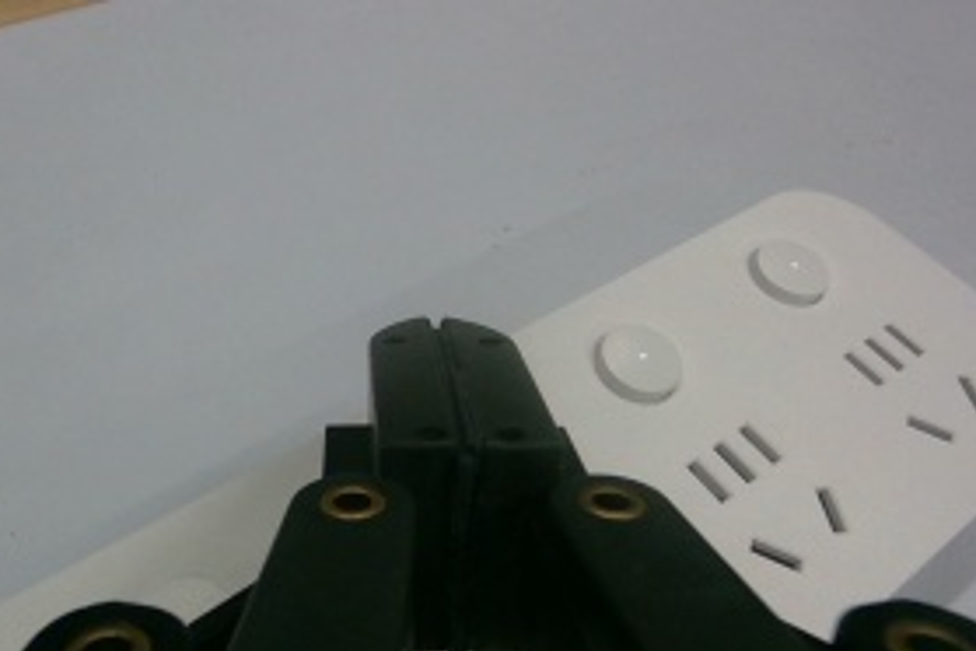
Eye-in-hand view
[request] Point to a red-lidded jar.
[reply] not found
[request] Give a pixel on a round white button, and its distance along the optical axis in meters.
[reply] (x=638, y=358), 0.13 m
